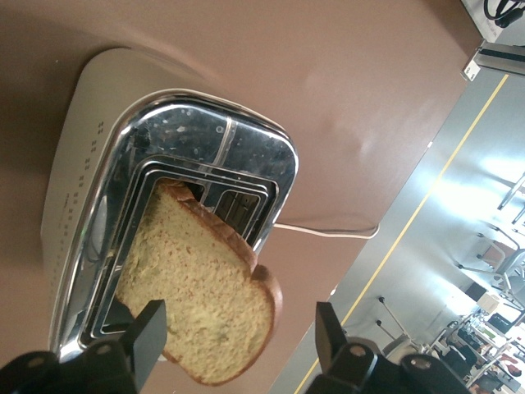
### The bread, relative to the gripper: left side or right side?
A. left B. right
A. left

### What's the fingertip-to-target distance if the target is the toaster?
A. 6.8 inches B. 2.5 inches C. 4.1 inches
C. 4.1 inches

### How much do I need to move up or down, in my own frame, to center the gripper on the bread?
0.4 inches up

